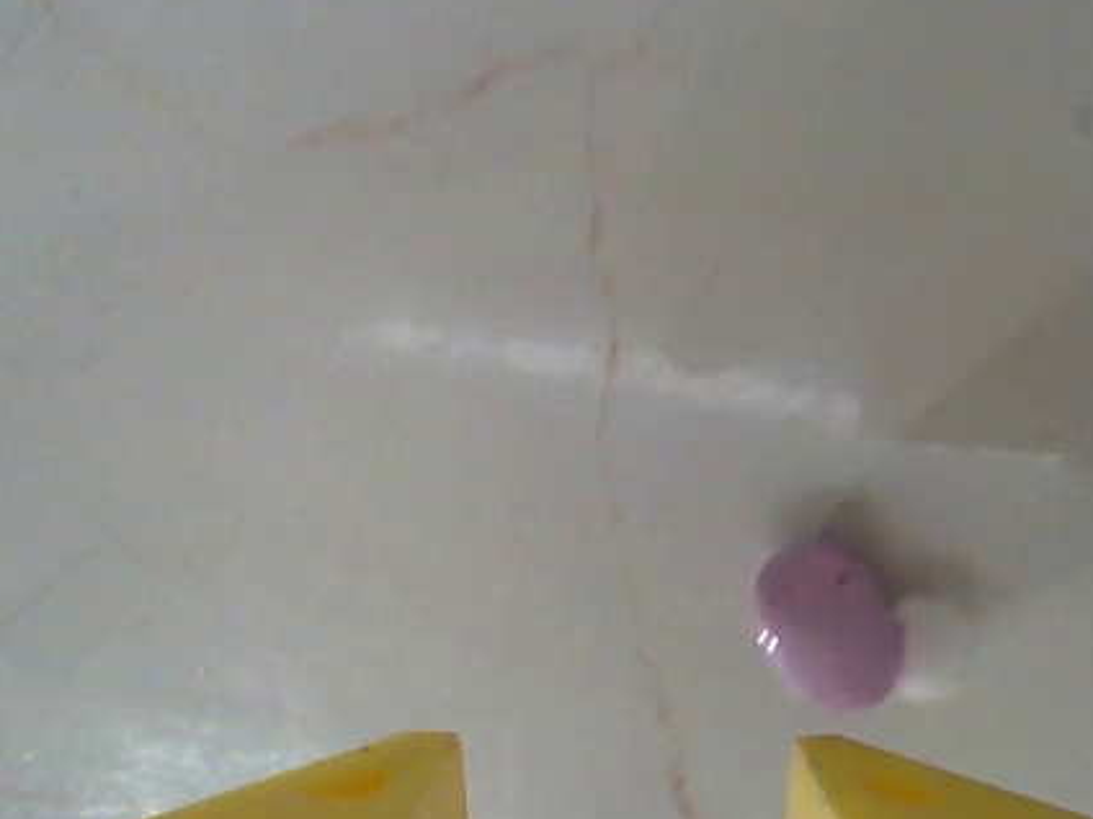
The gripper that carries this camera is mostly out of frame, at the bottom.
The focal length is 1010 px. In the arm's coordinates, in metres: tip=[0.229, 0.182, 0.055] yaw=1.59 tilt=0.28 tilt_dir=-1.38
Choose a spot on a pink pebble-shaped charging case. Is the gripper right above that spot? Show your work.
Pink pebble-shaped charging case: at (831, 627)
Where the gripper would land: (714, 532)
Offset right in the image ≈ 0.016 m
Offset up in the image ≈ -0.008 m
Image right, in the arm's axes = (cos(yaw), sin(yaw)) = (cos(1.59), sin(1.59)) = (-0.019, 1.000)
Image up, in the arm's axes = (-sin(yaw), cos(yaw)) = (-1.000, -0.019)
Move = offset right * image right + offset up * image up = 0.016 * (-0.019, 1.000) + (-0.008) * (-1.000, -0.019) = (0.008, 0.016) m
New position = tip + move = (0.229, 0.182) + (0.008, 0.016) = (0.237, 0.198) m
Length of the move = sqrt(0.008^2 + 0.016^2) = 0.018 m
Lined up (within 0.02 m)? 0.018 < 0.02, so yes
